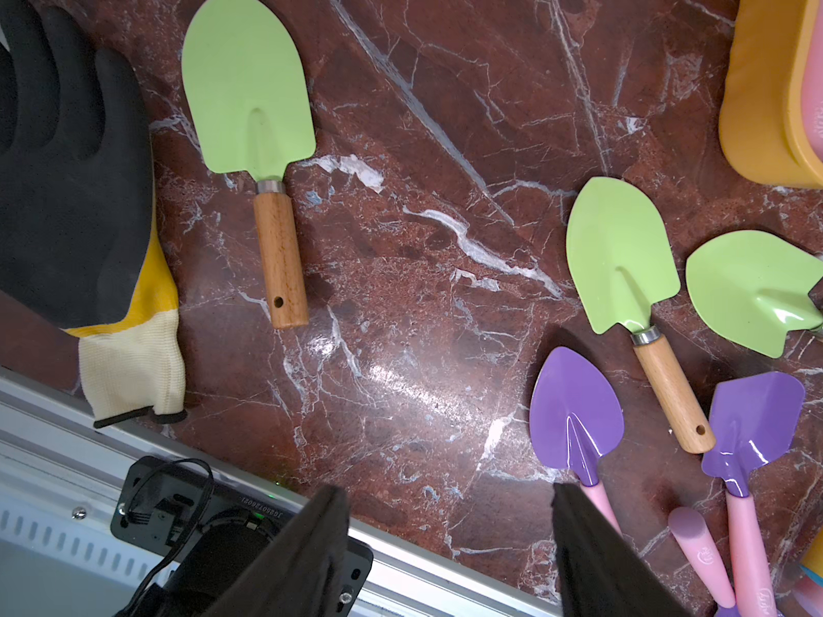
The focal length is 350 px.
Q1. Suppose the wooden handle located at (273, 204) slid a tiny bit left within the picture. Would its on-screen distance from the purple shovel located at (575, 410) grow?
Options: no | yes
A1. yes

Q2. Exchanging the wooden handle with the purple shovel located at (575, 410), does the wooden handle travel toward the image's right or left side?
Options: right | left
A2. right

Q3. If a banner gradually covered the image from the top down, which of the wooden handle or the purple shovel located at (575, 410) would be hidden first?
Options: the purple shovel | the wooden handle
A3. the wooden handle

